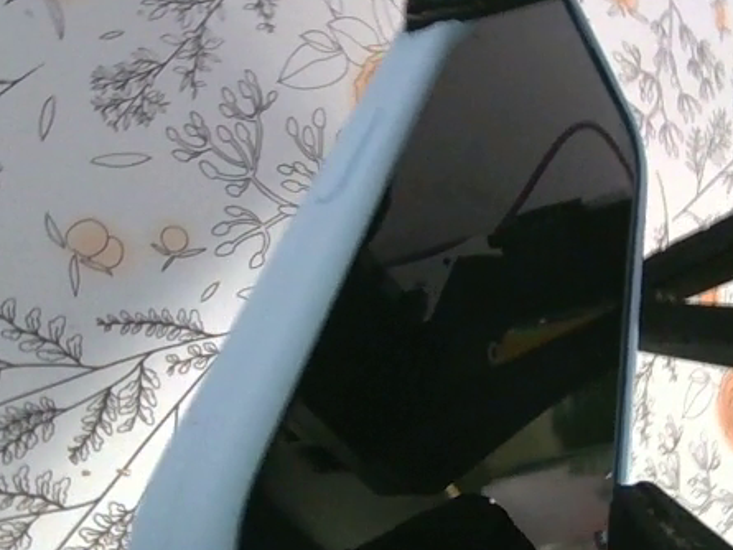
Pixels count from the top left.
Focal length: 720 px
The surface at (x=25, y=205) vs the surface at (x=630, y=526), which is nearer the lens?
the surface at (x=630, y=526)

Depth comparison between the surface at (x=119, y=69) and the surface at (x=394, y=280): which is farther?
the surface at (x=119, y=69)

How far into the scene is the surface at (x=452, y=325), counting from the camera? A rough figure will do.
0.10 m

